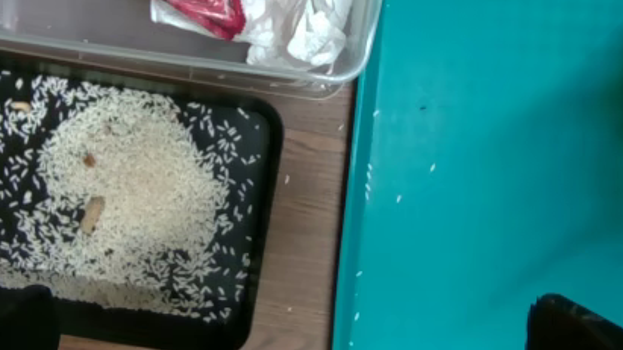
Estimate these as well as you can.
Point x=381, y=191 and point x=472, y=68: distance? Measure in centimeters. 11.9 cm.
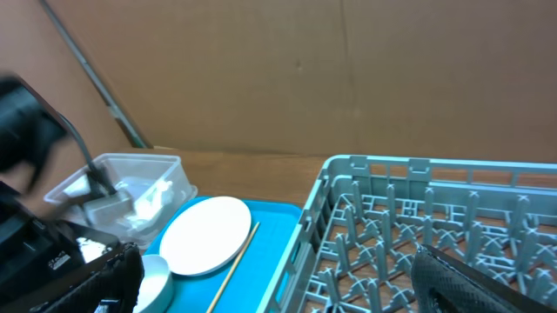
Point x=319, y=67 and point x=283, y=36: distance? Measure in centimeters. 9.1 cm.
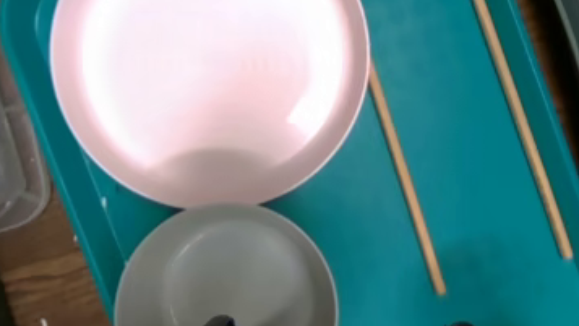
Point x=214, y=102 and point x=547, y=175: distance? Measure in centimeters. 22.1 cm.
